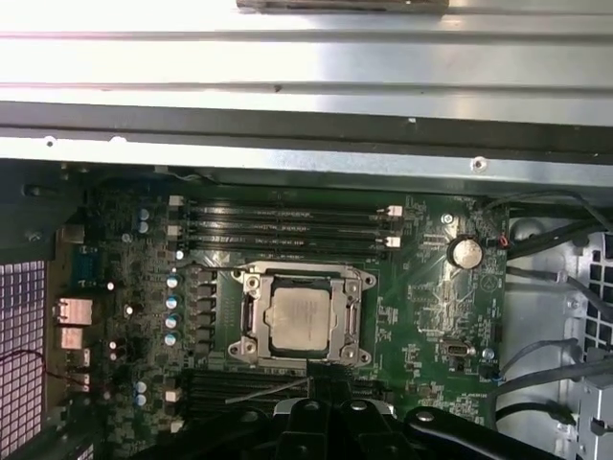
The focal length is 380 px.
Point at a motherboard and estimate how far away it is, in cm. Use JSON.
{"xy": [215, 287], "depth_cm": 27.5}
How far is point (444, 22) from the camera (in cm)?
28.6
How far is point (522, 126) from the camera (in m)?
0.117
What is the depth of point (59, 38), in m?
0.290
